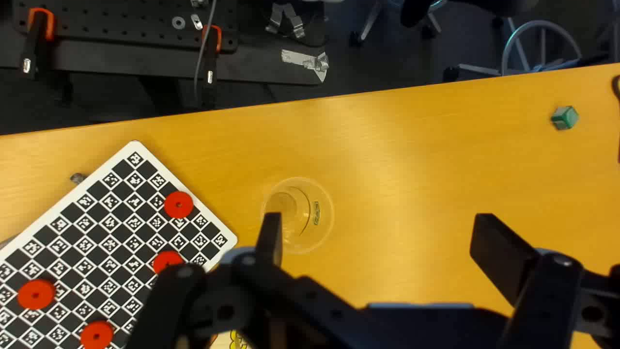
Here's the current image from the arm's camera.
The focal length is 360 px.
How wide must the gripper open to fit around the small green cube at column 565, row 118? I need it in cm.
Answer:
5.1 cm
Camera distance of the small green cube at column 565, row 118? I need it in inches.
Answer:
26.6 in
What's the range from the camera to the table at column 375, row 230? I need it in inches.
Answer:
23.2 in
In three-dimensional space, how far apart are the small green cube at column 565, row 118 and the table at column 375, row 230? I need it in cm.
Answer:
43.3 cm
